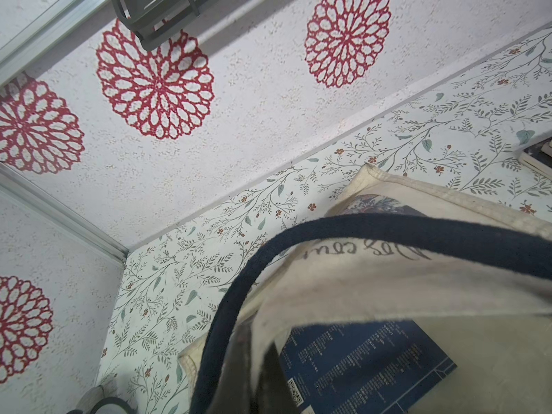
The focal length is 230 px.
Q1. How far is the spot at [39, 174] to the spot at [443, 169]? (in cm)
A1. ~77.9 centimeters

Q2. Looking at this photo, what's the depth of the spot at [97, 223]? (in cm)
A2. ~56.9 centimeters

Q3. Depth to the spot at [443, 169], please. (in cm)
A3. ~40.2 centimeters

